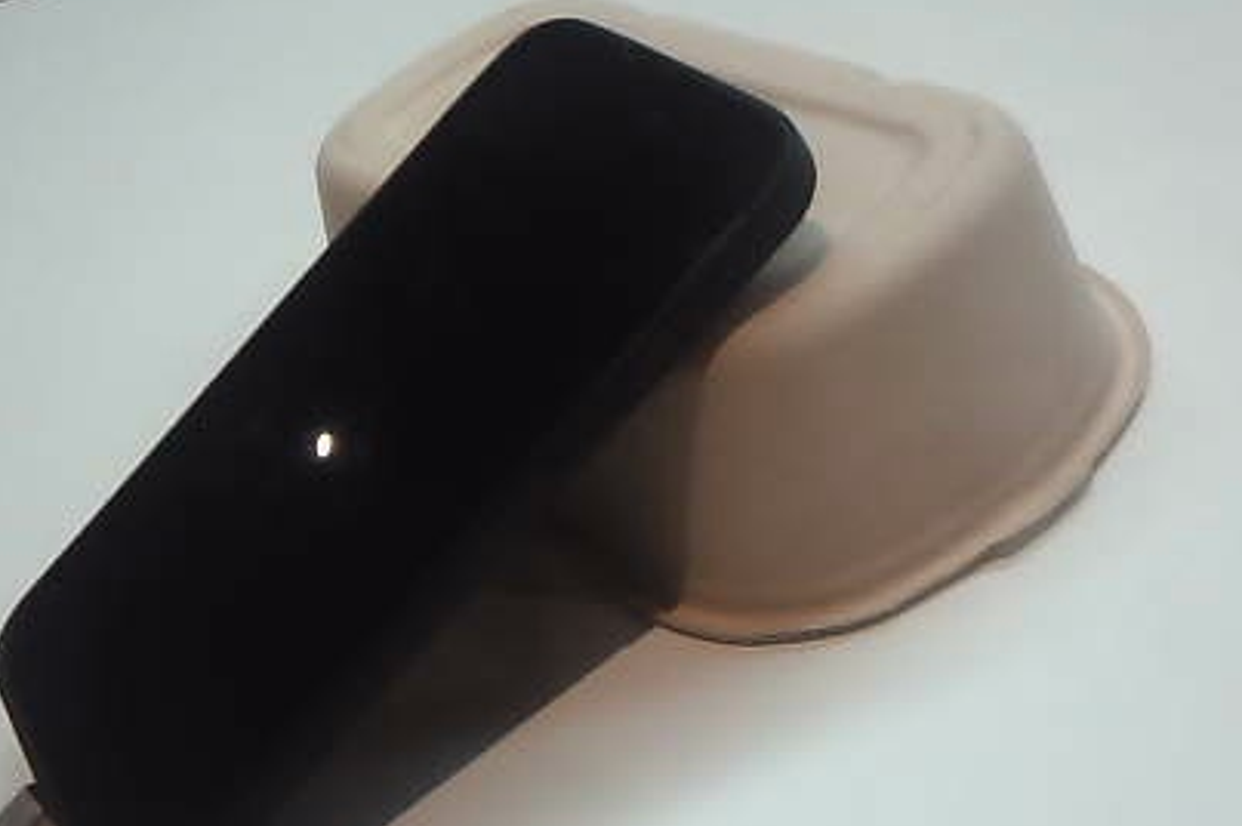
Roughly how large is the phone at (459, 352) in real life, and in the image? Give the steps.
Actual span: about 16.4 cm
Edge pixels: (53, 819), (701, 75)
Span in pixels = sqrt((701 - 53)^2 + (819 - 75)^2) = 987 px
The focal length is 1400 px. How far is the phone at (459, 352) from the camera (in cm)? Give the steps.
Distance = focal length * actual span / span in pixels = 1400 * 16.4 / 987 = 23.3 cm
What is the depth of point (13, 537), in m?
0.333
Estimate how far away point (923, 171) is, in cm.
23.6
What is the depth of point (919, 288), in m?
0.222
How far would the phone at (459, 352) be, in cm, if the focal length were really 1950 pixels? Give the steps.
Distance = focal length * actual span / span in pixels = 1950 * 16.4 / 987 = 32.4 cm
